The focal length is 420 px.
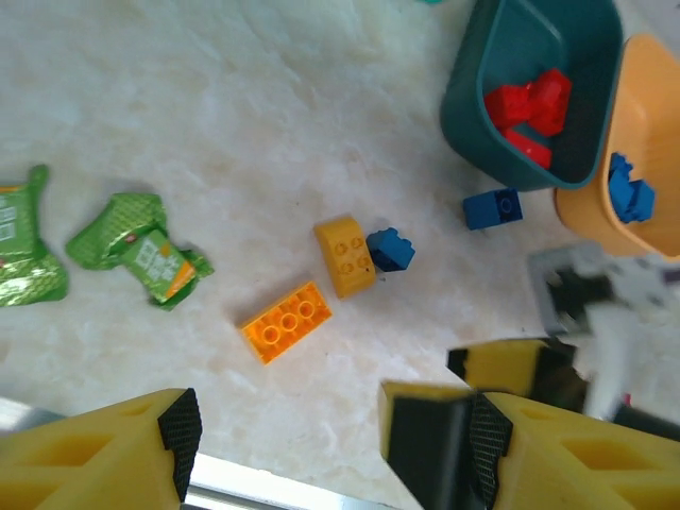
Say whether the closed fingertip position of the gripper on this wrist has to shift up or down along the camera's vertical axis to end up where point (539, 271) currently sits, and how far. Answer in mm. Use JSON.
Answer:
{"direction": "up", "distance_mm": 29}

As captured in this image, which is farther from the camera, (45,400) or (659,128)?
(659,128)

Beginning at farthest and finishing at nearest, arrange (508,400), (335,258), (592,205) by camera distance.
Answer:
(592,205), (335,258), (508,400)

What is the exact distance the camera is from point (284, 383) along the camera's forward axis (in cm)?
32.1

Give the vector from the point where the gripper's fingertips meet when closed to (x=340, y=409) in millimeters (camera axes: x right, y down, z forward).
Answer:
(5, 88, 245)

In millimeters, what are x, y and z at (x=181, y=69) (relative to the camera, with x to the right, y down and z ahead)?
(-113, -141, 309)

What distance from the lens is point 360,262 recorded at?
0.334 meters

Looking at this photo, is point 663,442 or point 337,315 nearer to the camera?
point 663,442

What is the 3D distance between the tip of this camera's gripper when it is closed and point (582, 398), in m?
0.139

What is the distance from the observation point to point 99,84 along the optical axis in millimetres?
285

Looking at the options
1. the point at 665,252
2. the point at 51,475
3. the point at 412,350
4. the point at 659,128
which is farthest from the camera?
the point at 659,128

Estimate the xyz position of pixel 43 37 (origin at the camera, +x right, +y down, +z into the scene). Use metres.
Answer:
(-0.192, -0.146, 0.273)

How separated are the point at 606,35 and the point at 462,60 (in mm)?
194

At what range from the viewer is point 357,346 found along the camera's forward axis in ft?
1.150

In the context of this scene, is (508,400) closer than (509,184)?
Yes

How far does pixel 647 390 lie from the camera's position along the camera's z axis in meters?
0.515

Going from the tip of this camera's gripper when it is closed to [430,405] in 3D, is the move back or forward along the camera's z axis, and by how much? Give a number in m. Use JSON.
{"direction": "forward", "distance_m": 0.089}

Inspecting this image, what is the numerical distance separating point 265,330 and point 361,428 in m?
0.125

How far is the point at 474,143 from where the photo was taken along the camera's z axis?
14.94 inches

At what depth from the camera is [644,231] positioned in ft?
1.642

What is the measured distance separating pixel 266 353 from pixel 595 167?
13.90 inches

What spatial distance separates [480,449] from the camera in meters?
0.090

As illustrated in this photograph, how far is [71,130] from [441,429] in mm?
289

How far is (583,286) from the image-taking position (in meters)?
0.172

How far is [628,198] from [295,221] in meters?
0.393

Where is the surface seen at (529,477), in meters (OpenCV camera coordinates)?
(0.033, 0.036, 0.069)

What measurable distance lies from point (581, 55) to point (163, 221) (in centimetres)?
49.0
